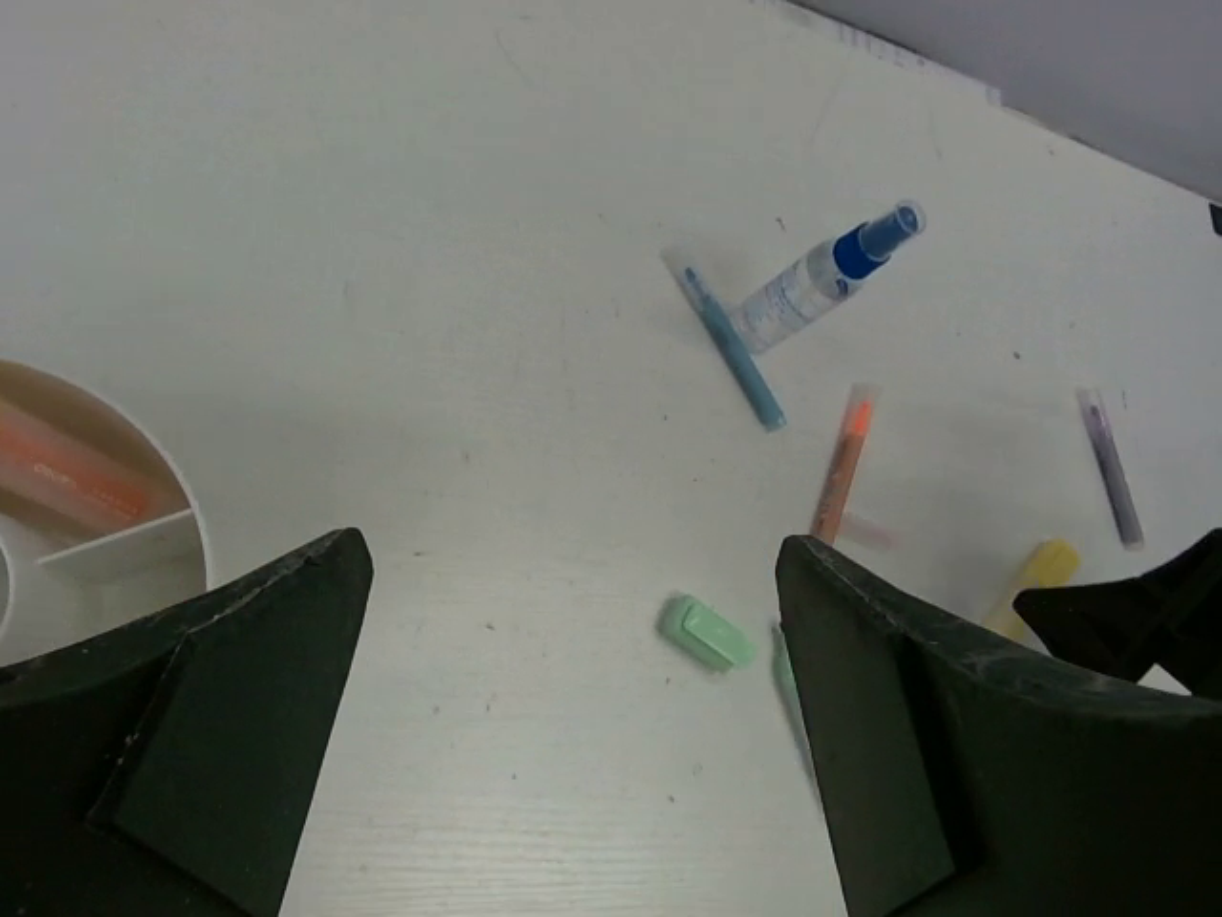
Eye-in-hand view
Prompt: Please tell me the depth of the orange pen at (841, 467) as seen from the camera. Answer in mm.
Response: Roughly 440 millimeters from the viewpoint.

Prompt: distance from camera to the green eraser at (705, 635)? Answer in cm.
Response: Close to 37.0 centimeters.

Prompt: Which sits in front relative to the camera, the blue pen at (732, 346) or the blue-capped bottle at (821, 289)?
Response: I'd say the blue-capped bottle.

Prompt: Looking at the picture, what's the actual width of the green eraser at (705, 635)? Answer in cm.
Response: Something like 2.6 centimeters.

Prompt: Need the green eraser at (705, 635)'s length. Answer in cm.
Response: I'd say 5.0 centimeters.

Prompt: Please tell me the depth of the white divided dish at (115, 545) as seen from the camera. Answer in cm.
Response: Approximately 22.1 centimeters.

